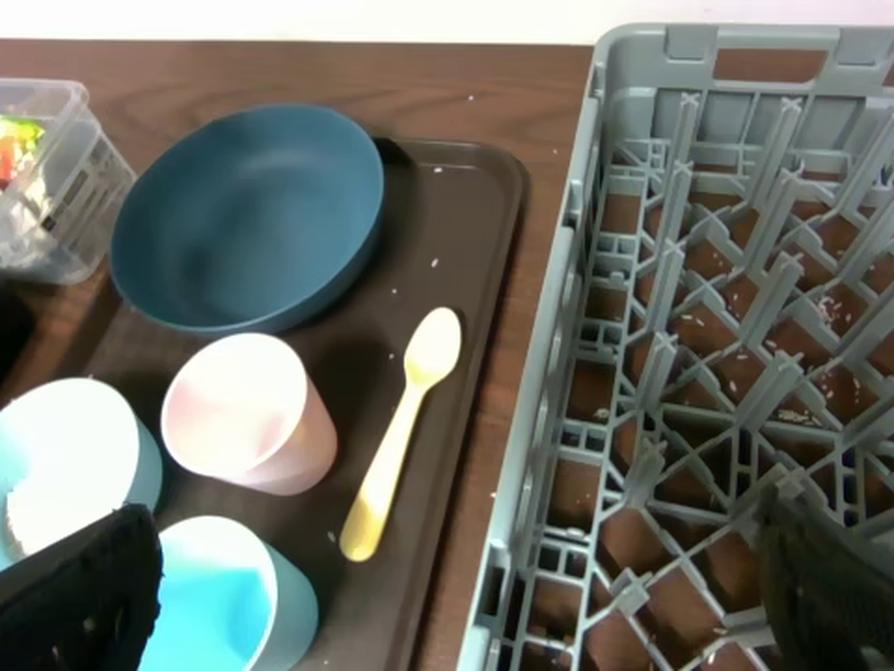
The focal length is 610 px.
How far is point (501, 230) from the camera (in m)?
0.428
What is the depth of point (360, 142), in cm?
43.5
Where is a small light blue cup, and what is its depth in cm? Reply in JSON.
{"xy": [67, 429], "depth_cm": 37.8}
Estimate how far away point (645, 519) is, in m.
0.316
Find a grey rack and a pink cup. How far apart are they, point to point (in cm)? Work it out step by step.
Grey rack: at (820, 192), depth: about 38.7 cm
Pink cup: at (246, 420), depth: about 34.1 cm
Offset in the image plane: about 38.1 cm
Depth offset = 38.7 - 34.1 = 4.6 cm
Distance = sqrt(offset in the image plane^2 + depth offset^2) = sqrt(38.1^2 + 4.6^2) = 38.4 cm
